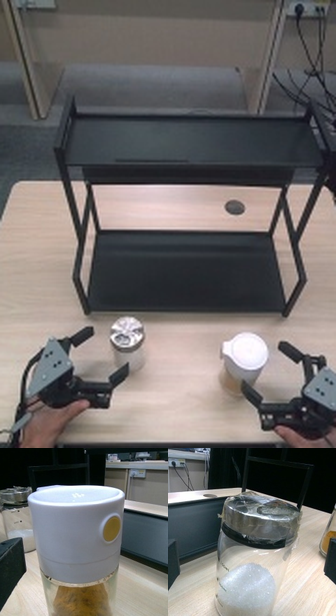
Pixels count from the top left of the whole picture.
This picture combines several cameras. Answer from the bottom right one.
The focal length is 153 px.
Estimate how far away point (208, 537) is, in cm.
27.4
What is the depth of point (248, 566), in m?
0.11
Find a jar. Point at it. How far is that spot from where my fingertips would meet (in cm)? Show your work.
Where the fingertips would meet: at (252, 542), depth ~ 11.4 cm
Jar: at (255, 553), depth ~ 10.4 cm
Ahead = object depth - fingertip depth = 10.4 - 11.4 = -1.0 cm
Right of the fingertips ~ 0.2 cm
Down from the fingertips ~ 0.7 cm
Straight-line distance = sqrt(ahead**2 + right**2 + down**2) = sqrt((-1.0)**2 + 0.2**2 + 0.7**2) = 1.2 cm
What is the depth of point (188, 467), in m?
1.67
